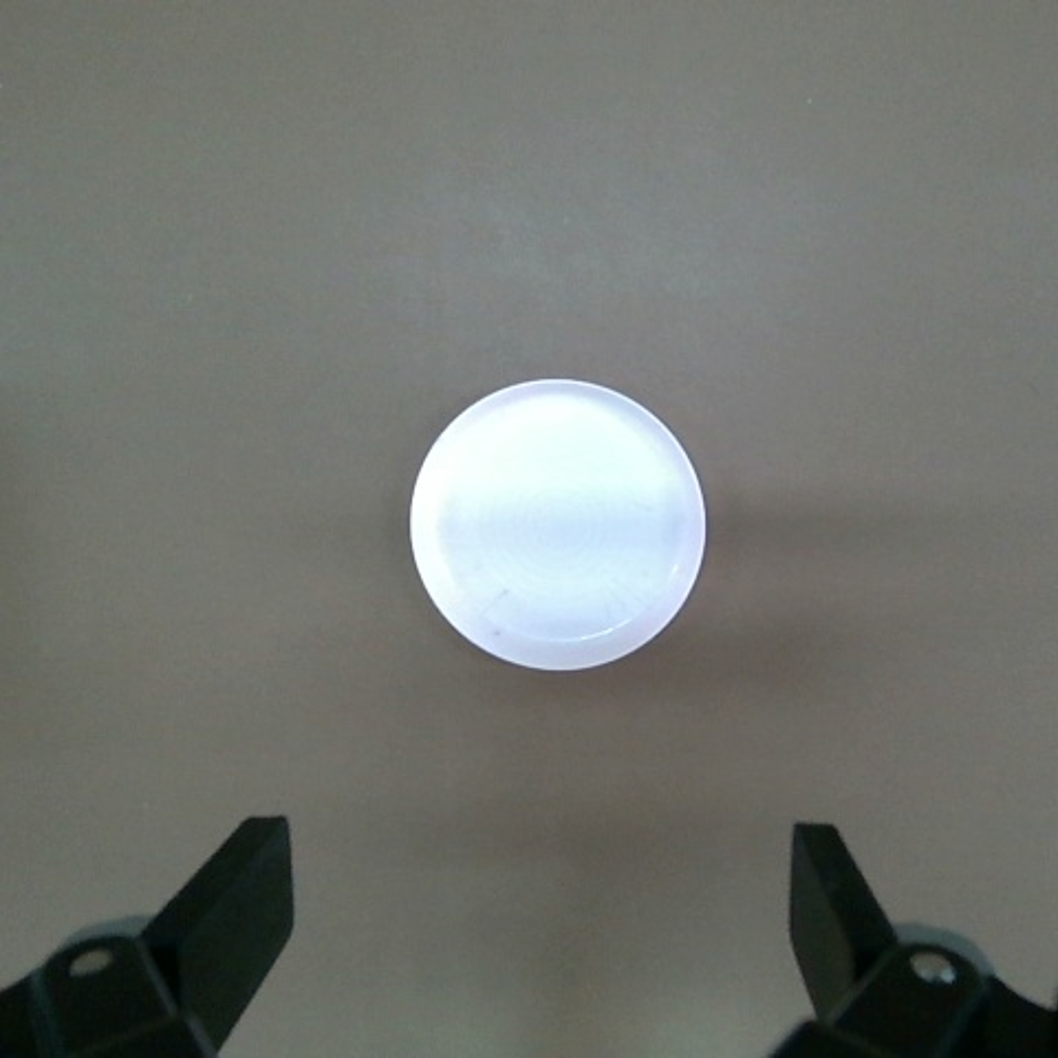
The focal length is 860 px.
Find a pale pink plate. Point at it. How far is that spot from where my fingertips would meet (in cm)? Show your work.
Where the fingertips would meet: pixel (549, 843), depth ≈ 16.4 cm
Pale pink plate: pixel (558, 523), depth ≈ 54.4 cm
Ahead = object depth - fingertip depth = 54.4 - 16.4 = 38.0 cm
Right of the fingertips ≈ -1.9 cm
Down from the fingertips ≈ -6.5 cm
Distance = √(ahead² + right² + down²) = √(38.0² + (-1.9)² + (-6.5)²) = 38.6 cm
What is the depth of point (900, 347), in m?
0.526
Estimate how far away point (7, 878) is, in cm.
60.3
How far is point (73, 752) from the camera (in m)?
0.585
